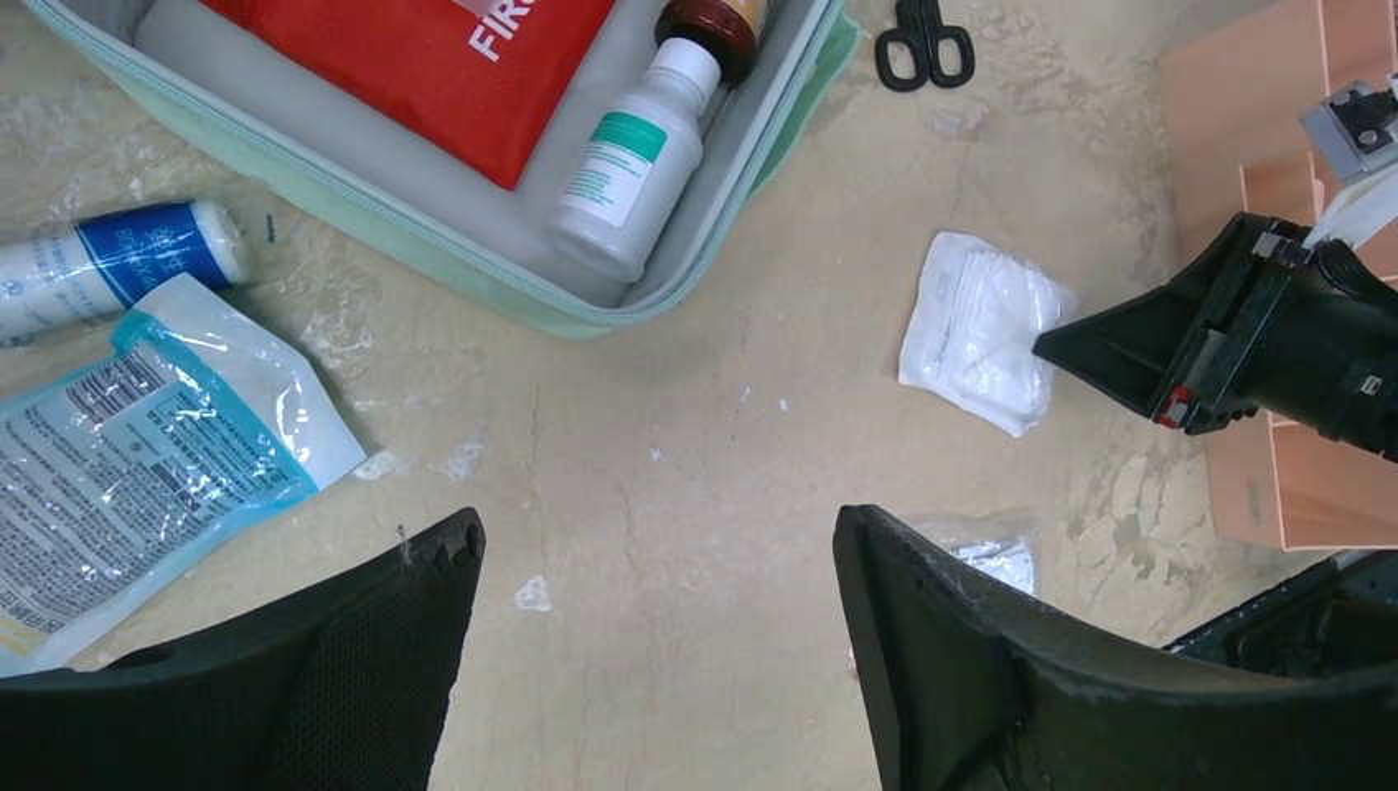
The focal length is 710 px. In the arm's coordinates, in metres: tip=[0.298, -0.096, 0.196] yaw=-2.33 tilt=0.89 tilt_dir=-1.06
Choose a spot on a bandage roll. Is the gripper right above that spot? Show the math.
Bandage roll: pixel (116, 264)
Going straight down, the gripper lands at: (552, 459)
Offset right in the picture: about -0.152 m
Offset up in the picture: about 0.073 m
Picture right, in the arm's axes = (cos(yaw), sin(yaw)) = (cos(-2.33), sin(-2.33)) = (-0.688, -0.725)
Picture up, in the arm's axes = (-sin(yaw), cos(yaw)) = (0.725, -0.688)
Move = offset right * picture right + offset up * picture up = -0.152 * (-0.688, -0.725) + 0.073 * (0.725, -0.688) = (0.158, 0.060) m
New position = tip + move = (0.298, -0.096) + (0.158, 0.060) = (0.456, -0.036) m
Length of the move = sqrt(0.158^2 + 0.060^2) = 0.169 m
Lined up (within 0.02 m)? 0.169 >= 0.02, so no
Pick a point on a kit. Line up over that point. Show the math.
Kit: pixel (495, 272)
Going straight down, the gripper lands at: (552, 459)
Offset right in the picture: about -0.030 m
Offset up in the picture: about 0.068 m
Picture right, in the arm's axes = (cos(yaw), sin(yaw)) = (cos(-2.33), sin(-2.33)) = (-0.688, -0.725)
Picture up, in the arm's axes = (-sin(yaw), cos(yaw)) = (0.725, -0.688)
Move = offset right * picture right + offset up * picture up = -0.030 * (-0.688, -0.725) + 0.068 * (0.725, -0.688) = (0.070, -0.025) m
New position = tip + move = (0.298, -0.096) + (0.070, -0.025) = (0.368, -0.121) m
Length of the move = sqrt(0.070^2 + (-0.025)^2) = 0.074 m
Lined up before moving (within 0.02 m)? 0.074 >= 0.02, so no
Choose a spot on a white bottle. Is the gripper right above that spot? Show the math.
White bottle: pixel (627, 165)
Going straight down, the gripper lands at: (552, 459)
Offset right in the picture: about 0.021 m
Offset up in the picture: about 0.119 m
Picture right, in the arm's axes = (cos(yaw), sin(yaw)) = (cos(-2.33), sin(-2.33)) = (-0.688, -0.725)
Picture up, in the arm's axes = (-sin(yaw), cos(yaw)) = (0.725, -0.688)
Move = offset right * picture right + offset up * picture up = 0.021 * (-0.688, -0.725) + 0.119 * (0.725, -0.688) = (0.072, -0.097) m
New position = tip + move = (0.298, -0.096) + (0.072, -0.097) = (0.370, -0.193) m
Length of the move = sqrt(0.072^2 + (-0.097)^2) = 0.121 m
Lined up (within 0.02 m)? 0.121 >= 0.02, so no
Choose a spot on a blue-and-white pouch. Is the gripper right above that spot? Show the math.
Blue-and-white pouch: pixel (132, 445)
Going straight down, the gripper lands at: (552, 459)
Offset right in the picture: about -0.152 m
Offset up in the picture: about 0.010 m
Picture right, in the arm's axes = (cos(yaw), sin(yaw)) = (cos(-2.33), sin(-2.33)) = (-0.688, -0.725)
Picture up, in the arm's axes = (-sin(yaw), cos(yaw)) = (0.725, -0.688)
Move = offset right * picture right + offset up * picture up = -0.152 * (-0.688, -0.725) + 0.010 * (0.725, -0.688) = (0.112, 0.103) m
New position = tip + move = (0.298, -0.096) + (0.112, 0.103) = (0.410, 0.007) m
Length of the move = sqrt(0.112^2 + 0.103^2) = 0.152 m
Lined up (within 0.02 m)? 0.152 >= 0.02, so no
